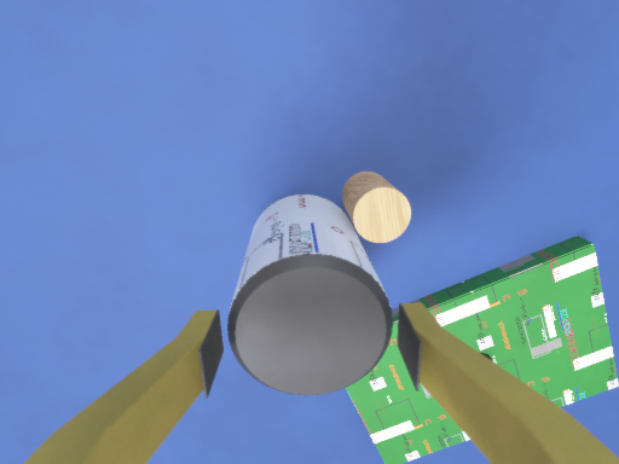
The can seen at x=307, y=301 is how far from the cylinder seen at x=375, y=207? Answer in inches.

roughly 3.0 in

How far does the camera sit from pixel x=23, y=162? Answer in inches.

roughly 9.2 in

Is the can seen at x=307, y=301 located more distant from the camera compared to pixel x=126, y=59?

no

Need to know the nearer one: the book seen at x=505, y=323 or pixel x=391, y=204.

pixel x=391, y=204

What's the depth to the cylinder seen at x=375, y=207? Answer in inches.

roughly 8.1 in

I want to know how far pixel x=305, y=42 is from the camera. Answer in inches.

roughly 8.6 in

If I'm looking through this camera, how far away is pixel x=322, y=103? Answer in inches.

roughly 9.1 in

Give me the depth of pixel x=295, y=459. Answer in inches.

roughly 13.2 in

